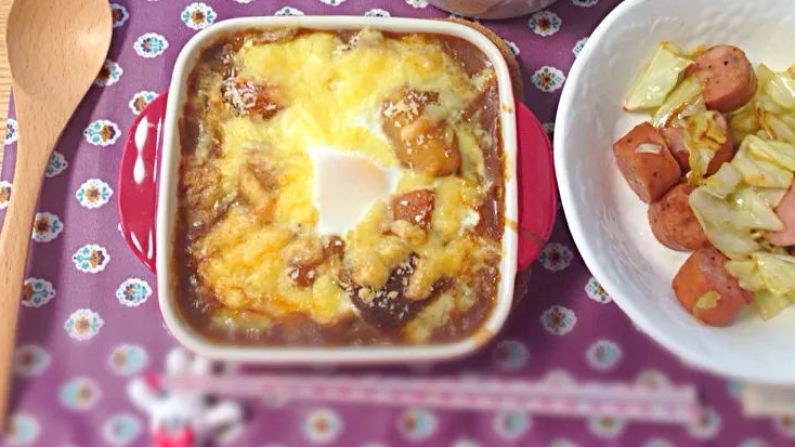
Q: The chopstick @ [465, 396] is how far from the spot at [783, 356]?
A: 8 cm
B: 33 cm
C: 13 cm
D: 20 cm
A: C
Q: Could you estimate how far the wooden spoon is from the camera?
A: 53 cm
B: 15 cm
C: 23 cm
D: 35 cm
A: A
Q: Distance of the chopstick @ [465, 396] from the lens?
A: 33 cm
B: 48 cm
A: B
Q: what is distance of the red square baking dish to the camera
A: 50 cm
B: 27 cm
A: A
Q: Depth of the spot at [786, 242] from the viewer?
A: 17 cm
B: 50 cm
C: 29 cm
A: B
